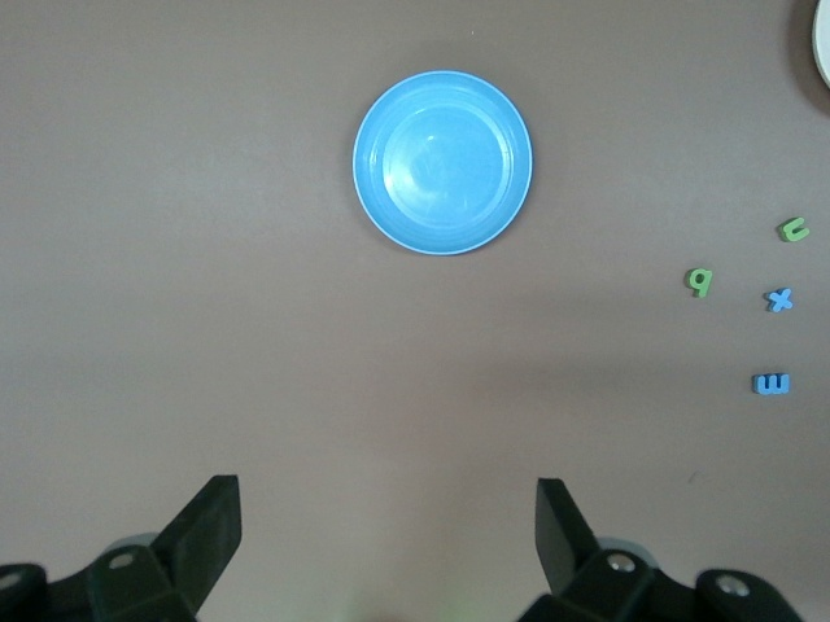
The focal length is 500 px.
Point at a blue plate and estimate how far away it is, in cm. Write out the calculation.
Pixel: (442, 163)
Edges: (442, 70), (442, 254)
Apparent size = 254 - 70 = 184 px
True size ≈ 20.0 cm
Depth = focal length × true size / apparent size = 500 × 20.0 / 184 = 54.3 cm
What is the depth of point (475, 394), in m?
0.625
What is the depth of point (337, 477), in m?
0.649
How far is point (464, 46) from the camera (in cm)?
56.1
